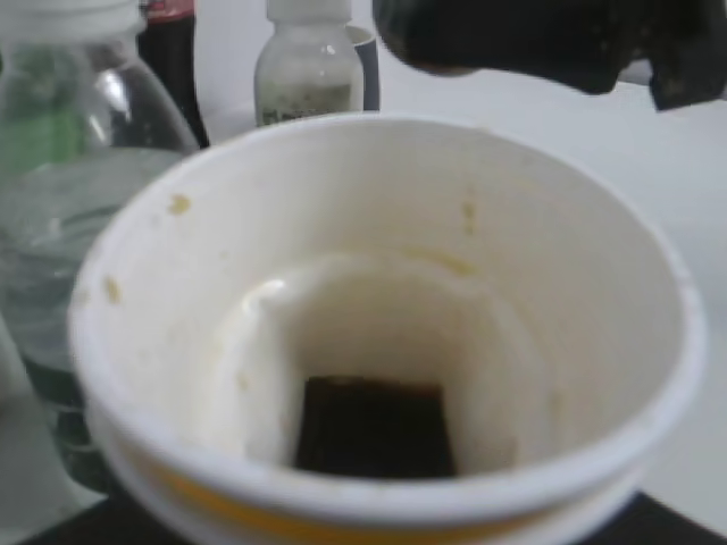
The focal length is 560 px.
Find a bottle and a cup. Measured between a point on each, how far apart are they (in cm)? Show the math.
Bottle: at (309, 73), depth ≈ 26.0 cm
Cup: at (566, 383), depth ≈ 8.2 cm
Difference in the image plane ≈ 11.6 cm
Depth difference = 26.0 - 8.2 = 17.8 cm
Total distance = √(difference in the image plane² + depth difference²) = √(11.6² + 17.8²) = 21.2 cm
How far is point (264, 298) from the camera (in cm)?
9.4
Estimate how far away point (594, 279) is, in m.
0.079
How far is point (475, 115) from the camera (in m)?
0.477
